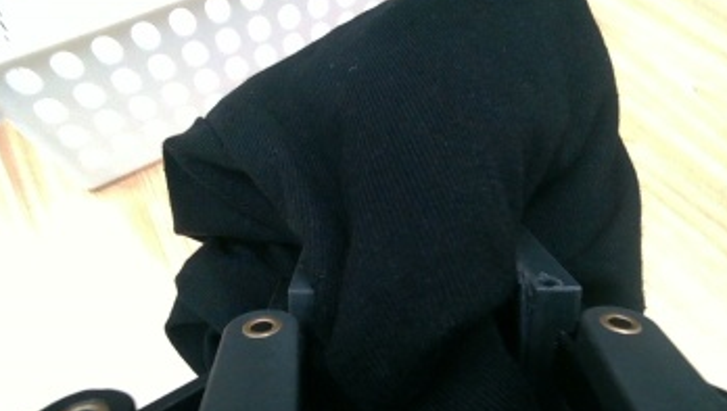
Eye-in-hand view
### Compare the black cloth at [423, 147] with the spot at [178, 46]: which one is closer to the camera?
black cloth at [423, 147]

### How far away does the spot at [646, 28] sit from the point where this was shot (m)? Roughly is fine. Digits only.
0.28

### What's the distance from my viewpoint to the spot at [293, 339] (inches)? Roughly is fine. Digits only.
3

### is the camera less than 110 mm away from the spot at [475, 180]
yep

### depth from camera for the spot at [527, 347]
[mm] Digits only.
72

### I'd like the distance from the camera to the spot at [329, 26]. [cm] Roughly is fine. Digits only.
22

